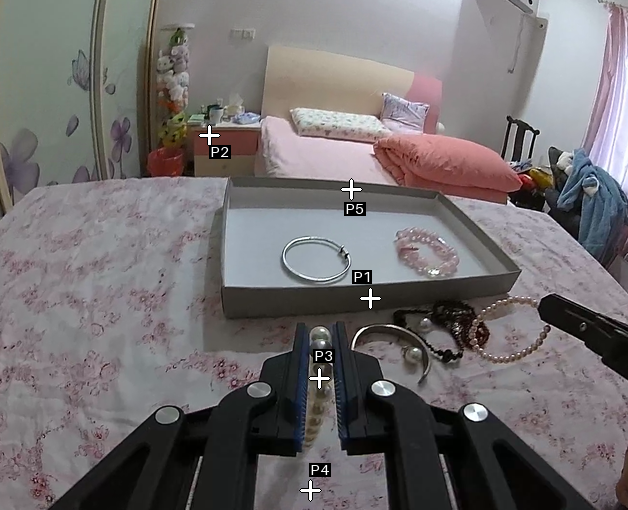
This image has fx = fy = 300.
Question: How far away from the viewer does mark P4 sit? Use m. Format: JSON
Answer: {"estimate_m": 0.132}

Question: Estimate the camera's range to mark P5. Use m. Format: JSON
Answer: {"estimate_m": 0.416}

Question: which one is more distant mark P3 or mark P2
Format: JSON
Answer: {"estimate": "mark P2"}

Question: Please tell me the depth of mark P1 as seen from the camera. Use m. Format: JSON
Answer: {"estimate_m": 0.248}

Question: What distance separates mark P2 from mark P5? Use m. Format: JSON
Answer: {"estimate_m": 1.698}

